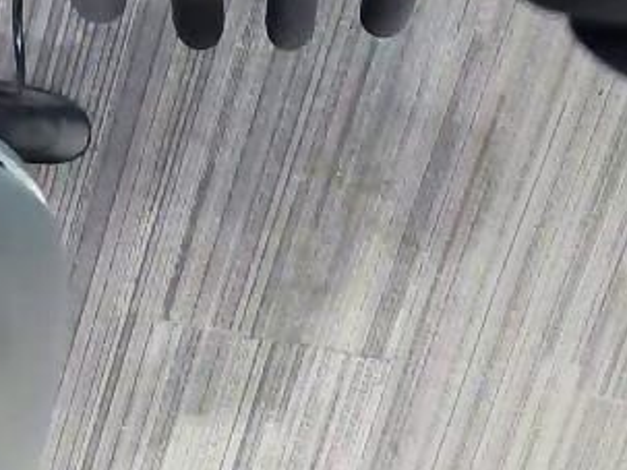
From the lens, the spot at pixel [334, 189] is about 70cm away.
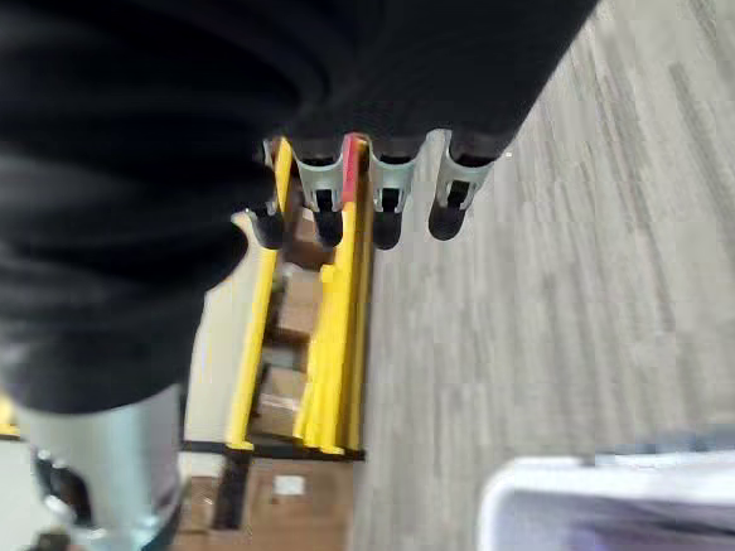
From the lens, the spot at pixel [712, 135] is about 79cm away.
